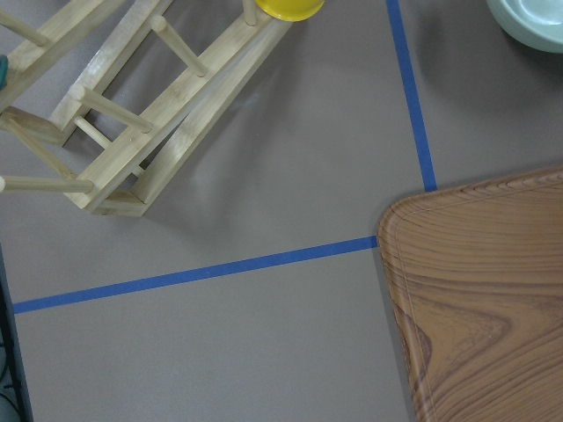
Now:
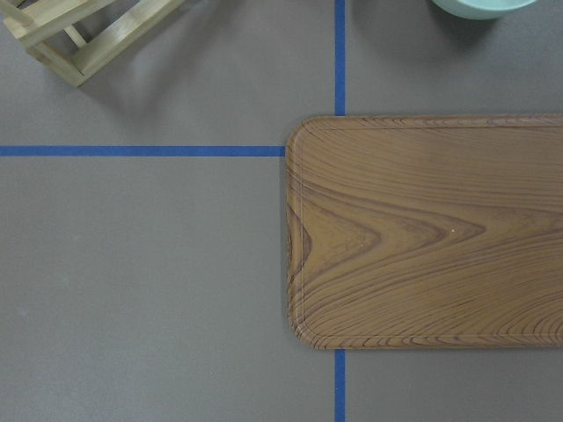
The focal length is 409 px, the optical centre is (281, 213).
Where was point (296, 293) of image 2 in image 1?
[425, 402]
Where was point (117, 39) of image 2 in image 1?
[174, 159]
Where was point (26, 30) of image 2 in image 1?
[89, 197]
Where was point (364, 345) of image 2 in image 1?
out of view
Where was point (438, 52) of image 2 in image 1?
[532, 94]
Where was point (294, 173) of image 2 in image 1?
[394, 268]
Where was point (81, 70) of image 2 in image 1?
[143, 200]
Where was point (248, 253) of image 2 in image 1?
[359, 363]
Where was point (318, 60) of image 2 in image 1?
[394, 132]
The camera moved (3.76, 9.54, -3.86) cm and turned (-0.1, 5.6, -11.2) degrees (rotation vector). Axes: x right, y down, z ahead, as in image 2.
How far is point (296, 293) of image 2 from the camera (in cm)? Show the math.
Match in image 1: (425, 402)
Lens distortion: small
With the camera's turn undone = (425, 402) rotated by (0.1, -5.6, 11.2) degrees = (344, 416)
Shift in y = 416 - 293 = 123 px
Pixels from centre = 416 - 213 = 203 px
Depth = (focal length * move down - pixels from centre * move ahead) / shift = (409 * 9.54 - 203 * (-3.86)) / 123 = (3901.86 - (-783.58)) / 123 = 4685.44 / 123 = 38.1 cm
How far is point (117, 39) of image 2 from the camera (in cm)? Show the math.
Match in image 1: (174, 159)
Lens distortion: small
With the camera's turn undone = (174, 159) rotated by (0.1, -5.6, 11.2) degrees = (143, 132)
Shift in y = 132 - 39 = 93 px
Pixels from centre = 132 - 213 = -81 px
Depth = (focal length * move down - pixels from centre * move ahead) / shift = (409 * 9.54 - (-81) * (-3.86)) / 93 = (3901.86 - 312.66) / 93 = 3589.2 / 93 = 38.6 cm
